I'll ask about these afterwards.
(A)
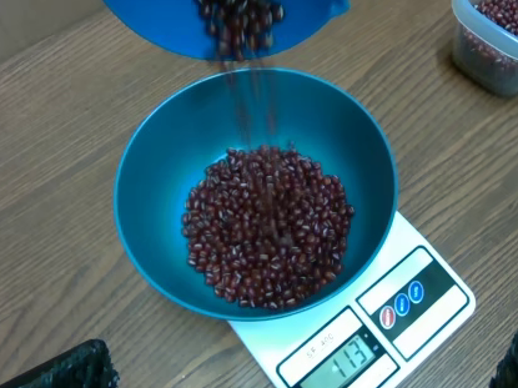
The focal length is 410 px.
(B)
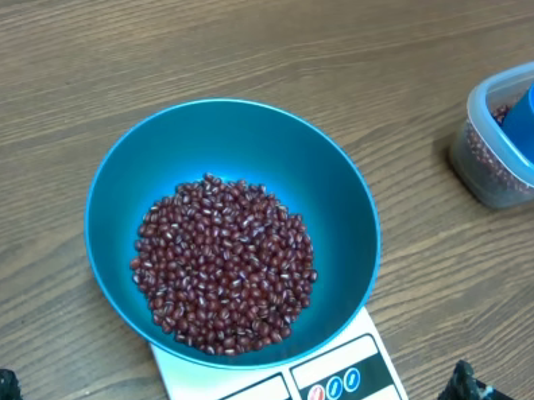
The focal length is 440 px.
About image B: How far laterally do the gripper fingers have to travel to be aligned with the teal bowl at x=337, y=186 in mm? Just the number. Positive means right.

64

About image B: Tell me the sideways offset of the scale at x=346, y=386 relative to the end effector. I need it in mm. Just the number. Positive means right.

74

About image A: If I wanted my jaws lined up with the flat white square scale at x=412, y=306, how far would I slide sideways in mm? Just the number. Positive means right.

73

